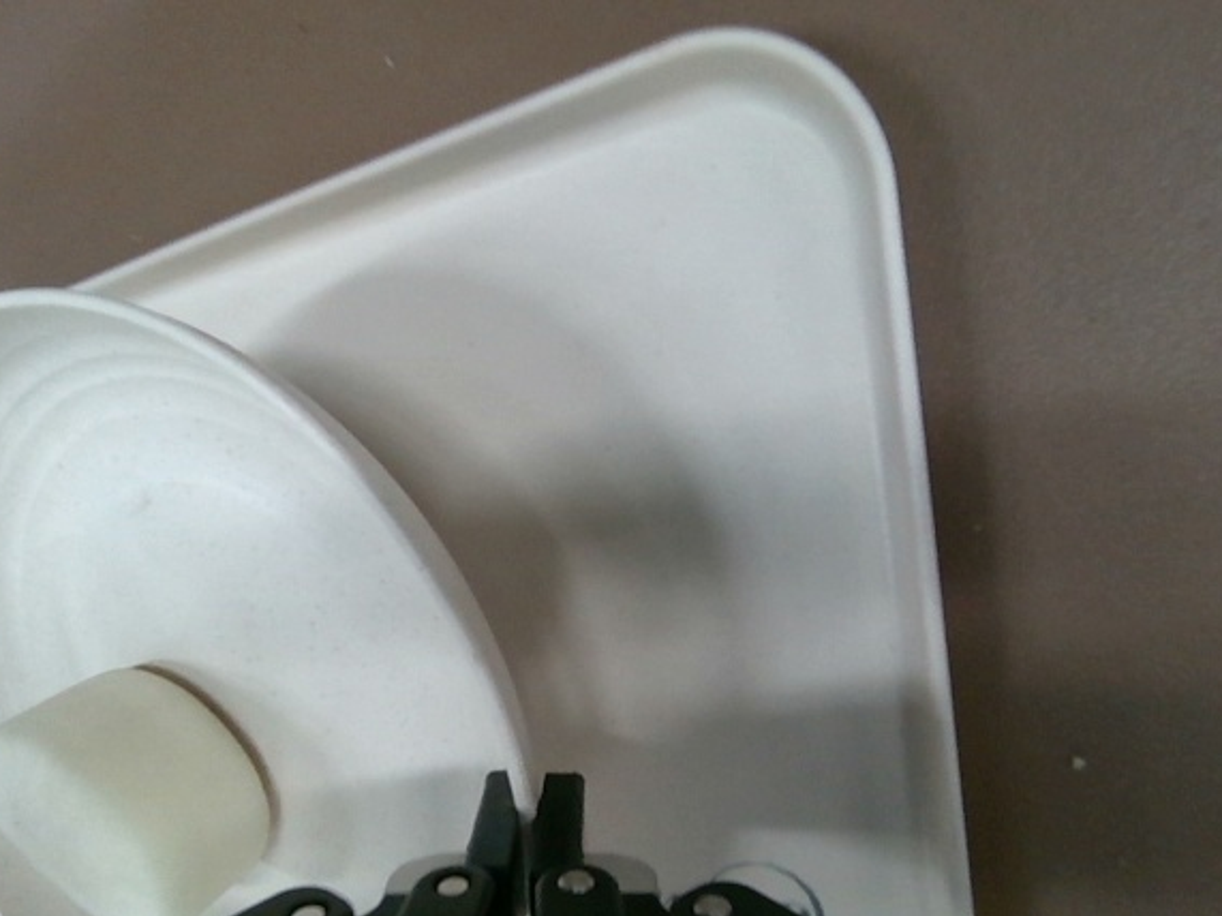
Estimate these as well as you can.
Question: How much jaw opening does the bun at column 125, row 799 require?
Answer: Around 6.2 cm across.

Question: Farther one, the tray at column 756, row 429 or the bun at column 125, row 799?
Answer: The bun is more distant.

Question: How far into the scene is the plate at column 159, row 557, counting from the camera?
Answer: Estimated at 19.7 cm.

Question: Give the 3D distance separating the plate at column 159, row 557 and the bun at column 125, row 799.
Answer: Best guess: 5.5 cm.

